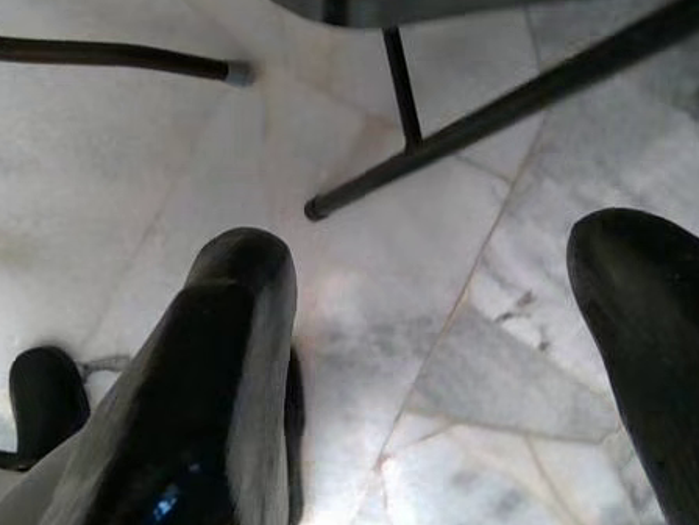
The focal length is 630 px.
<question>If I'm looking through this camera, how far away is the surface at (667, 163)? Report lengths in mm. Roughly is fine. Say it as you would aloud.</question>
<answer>six hundred forty-nine millimetres</answer>
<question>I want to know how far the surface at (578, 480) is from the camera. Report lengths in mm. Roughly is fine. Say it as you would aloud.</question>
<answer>six hundred forty-one millimetres</answer>
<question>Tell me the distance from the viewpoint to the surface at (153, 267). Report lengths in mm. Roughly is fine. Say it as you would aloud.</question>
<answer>six hundred sixty-one millimetres</answer>
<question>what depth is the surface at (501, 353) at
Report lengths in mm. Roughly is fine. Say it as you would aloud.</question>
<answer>six hundred forty-seven millimetres</answer>
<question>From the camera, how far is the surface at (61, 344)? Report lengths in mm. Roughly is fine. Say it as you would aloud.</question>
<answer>six hundred sixty-three millimetres</answer>
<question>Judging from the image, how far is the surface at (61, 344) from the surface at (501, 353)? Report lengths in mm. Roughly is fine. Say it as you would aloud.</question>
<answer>four hundred fifty-three millimetres</answer>
